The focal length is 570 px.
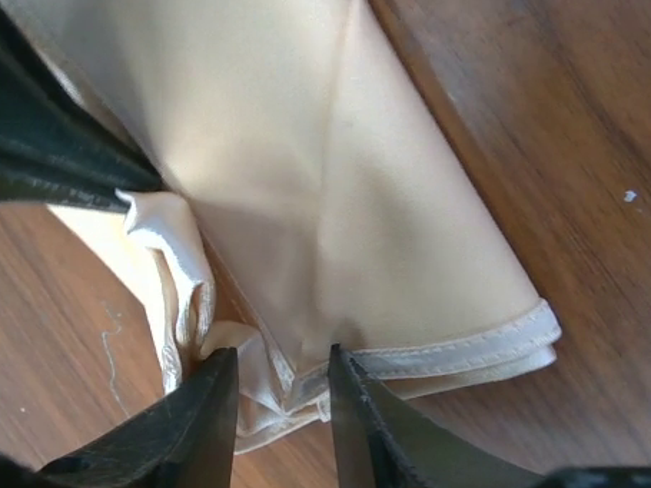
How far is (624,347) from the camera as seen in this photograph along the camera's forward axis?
0.120m

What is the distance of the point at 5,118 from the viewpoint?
0.102m

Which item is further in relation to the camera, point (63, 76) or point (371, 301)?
point (63, 76)

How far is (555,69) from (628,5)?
14mm

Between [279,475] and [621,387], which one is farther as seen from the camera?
[279,475]

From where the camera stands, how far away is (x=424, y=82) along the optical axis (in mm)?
121

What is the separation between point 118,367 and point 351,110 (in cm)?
14.2

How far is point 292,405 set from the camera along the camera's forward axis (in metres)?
0.151

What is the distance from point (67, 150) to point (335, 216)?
2.38 inches

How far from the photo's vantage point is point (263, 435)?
161 mm

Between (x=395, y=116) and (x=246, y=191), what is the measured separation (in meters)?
0.043

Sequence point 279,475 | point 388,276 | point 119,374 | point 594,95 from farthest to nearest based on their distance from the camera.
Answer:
point 119,374, point 279,475, point 388,276, point 594,95

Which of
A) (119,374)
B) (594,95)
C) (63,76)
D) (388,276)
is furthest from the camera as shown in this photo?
(119,374)

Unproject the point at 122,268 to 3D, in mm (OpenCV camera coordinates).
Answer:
(-63, 7, 170)

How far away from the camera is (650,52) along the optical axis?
0.102 m

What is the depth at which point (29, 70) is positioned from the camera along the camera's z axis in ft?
0.340

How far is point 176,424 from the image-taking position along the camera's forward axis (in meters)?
0.089

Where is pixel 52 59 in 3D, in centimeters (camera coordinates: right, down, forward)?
(-7.8, -5.2, 15.9)

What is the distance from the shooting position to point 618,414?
0.411 ft

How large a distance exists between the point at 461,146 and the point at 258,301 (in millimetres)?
65

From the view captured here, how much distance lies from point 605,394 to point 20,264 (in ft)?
0.672

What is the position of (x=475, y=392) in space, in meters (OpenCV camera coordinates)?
(0.037, 0.037, 0.140)

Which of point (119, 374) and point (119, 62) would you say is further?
point (119, 374)
